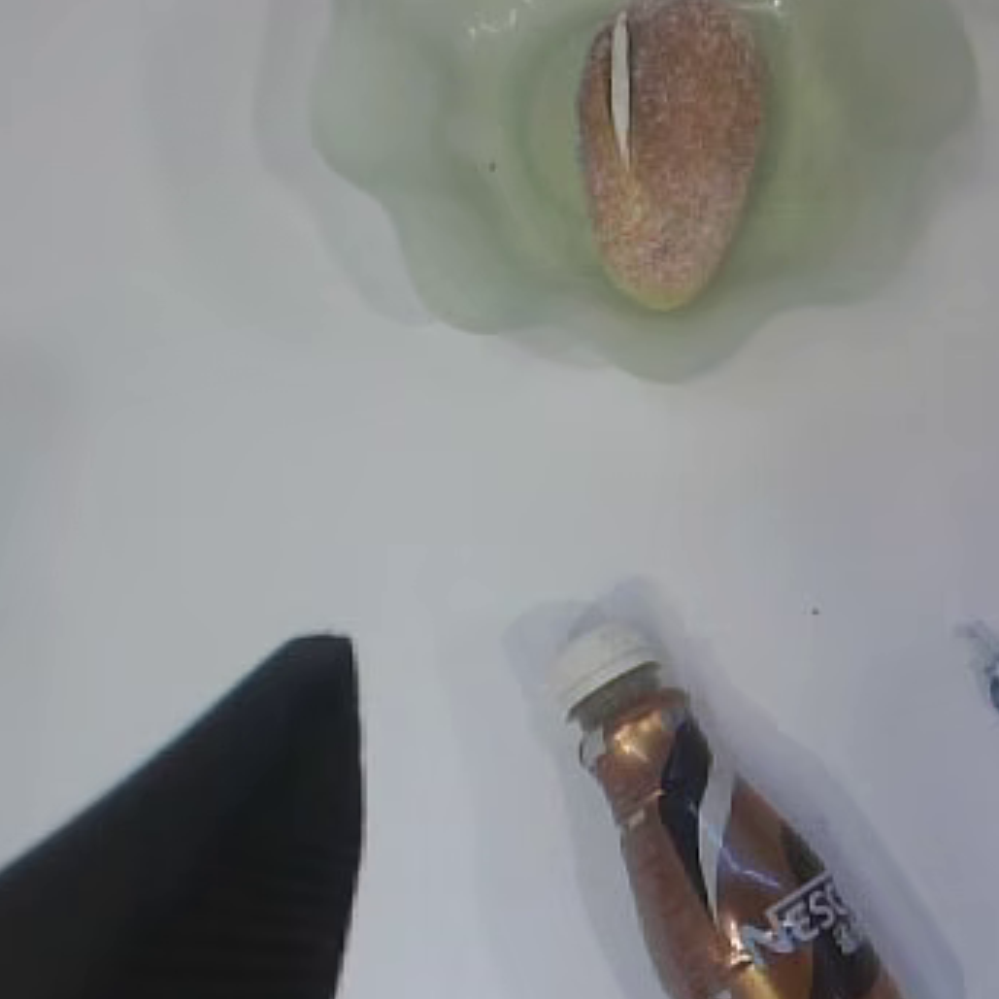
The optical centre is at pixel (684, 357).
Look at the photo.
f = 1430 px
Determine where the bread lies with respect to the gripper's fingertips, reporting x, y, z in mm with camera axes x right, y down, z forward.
(-8, -93, 335)
